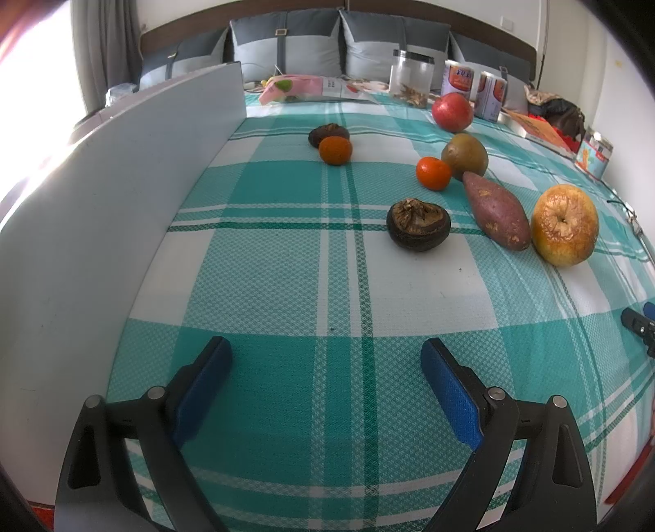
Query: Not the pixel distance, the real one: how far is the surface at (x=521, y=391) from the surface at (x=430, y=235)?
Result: 10.6 cm
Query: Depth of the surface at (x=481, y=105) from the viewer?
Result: 39.2 cm
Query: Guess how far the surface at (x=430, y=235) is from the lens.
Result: 14.1 cm
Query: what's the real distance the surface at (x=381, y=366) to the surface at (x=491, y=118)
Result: 59.6 cm
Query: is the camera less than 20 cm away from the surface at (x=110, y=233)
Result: yes
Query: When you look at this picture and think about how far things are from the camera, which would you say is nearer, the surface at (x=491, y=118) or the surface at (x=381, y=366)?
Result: the surface at (x=381, y=366)
